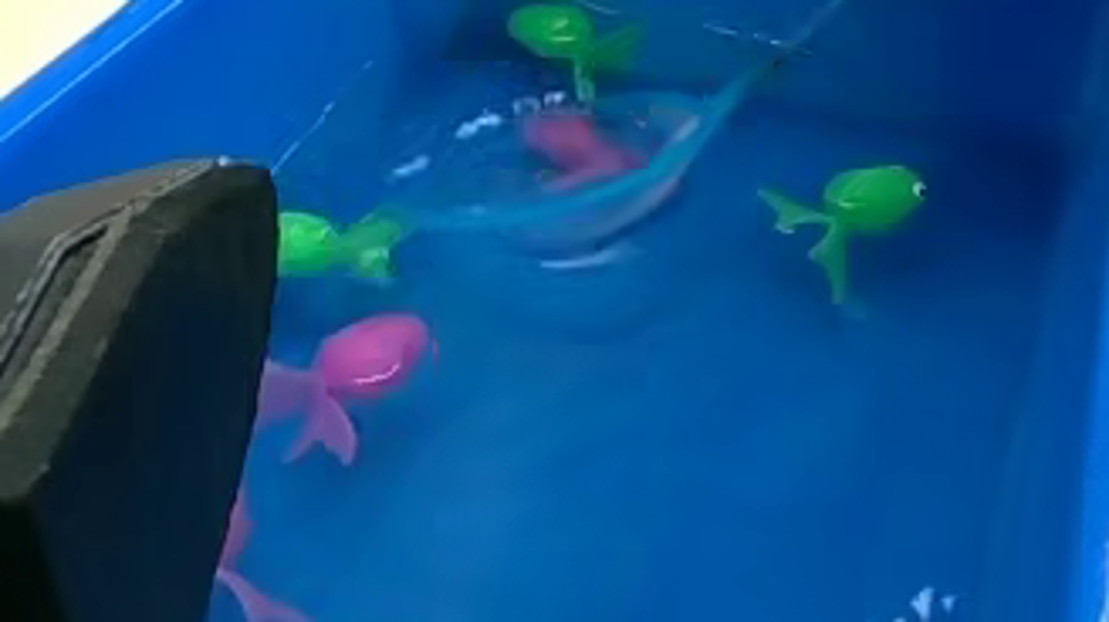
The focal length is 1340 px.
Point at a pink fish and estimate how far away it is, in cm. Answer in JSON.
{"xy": [360, 363], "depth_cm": 26.2}
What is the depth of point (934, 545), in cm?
23.6
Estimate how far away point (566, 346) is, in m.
0.273
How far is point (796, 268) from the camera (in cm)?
29.0
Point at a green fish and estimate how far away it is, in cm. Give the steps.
Position in the image: (556, 32)
Edge pixels: (545, 4), (614, 69)
Apparent span = √((614 - 545)² + (69 - 4)²) = 95 px
Physical span ≈ 2.4 cm
Distance from the camera = focal length × physical span / apparent span = 1340 × 2.4 / 95 = 33.9 cm
